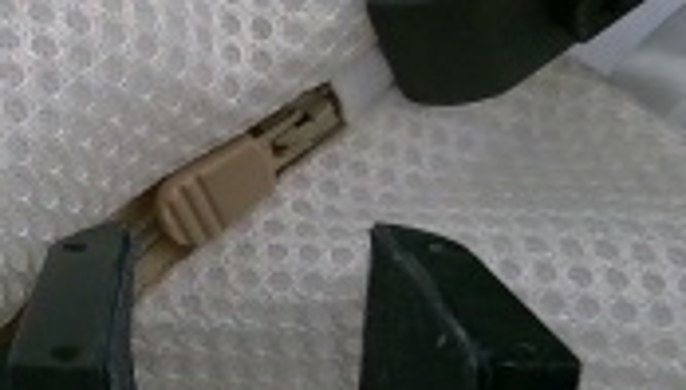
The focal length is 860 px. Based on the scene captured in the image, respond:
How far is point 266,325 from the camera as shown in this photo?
0.387ft

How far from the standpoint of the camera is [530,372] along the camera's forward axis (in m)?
0.074

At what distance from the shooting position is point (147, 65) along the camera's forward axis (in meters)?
0.109

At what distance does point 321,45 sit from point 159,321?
0.043 m

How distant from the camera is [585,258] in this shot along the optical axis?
0.127m

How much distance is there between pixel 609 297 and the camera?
124mm

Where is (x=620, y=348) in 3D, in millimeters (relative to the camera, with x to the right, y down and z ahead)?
(37, 21, 124)

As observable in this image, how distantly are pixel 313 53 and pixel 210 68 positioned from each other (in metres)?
0.014

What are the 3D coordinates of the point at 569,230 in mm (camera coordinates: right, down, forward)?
(31, 5, 130)

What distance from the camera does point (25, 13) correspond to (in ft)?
0.329

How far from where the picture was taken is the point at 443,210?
0.131m

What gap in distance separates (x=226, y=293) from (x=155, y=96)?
0.029 meters

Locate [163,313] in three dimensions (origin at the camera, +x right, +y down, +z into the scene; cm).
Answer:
(-2.5, 1.7, 11.7)

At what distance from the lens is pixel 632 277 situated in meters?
0.126

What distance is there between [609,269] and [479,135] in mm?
26

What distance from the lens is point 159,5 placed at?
0.360ft

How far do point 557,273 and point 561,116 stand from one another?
0.083 feet
